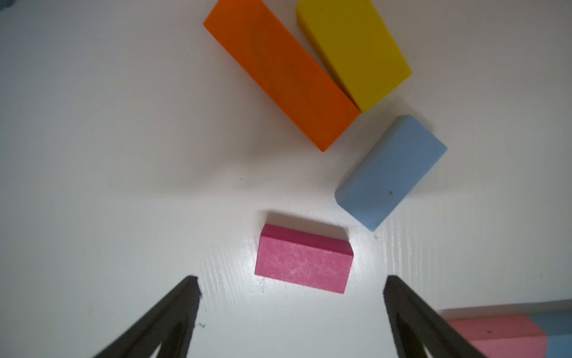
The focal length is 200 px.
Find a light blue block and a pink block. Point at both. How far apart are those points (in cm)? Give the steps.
Light blue block: at (408, 149), depth ≈ 11.7 cm
Pink block: at (300, 257), depth ≈ 12.9 cm
Difference in the image plane ≈ 8.9 cm
Depth difference = 12.9 − 11.7 = 1.2 cm
Straight-line distance = √(difference in the image plane² + depth difference²) = √(8.9² + 1.2²) = 9.0 cm
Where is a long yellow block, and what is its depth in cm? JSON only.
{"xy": [342, 26], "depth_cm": 10.9}
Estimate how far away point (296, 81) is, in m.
0.113
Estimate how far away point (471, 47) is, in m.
0.115
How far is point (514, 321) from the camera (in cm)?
13.6
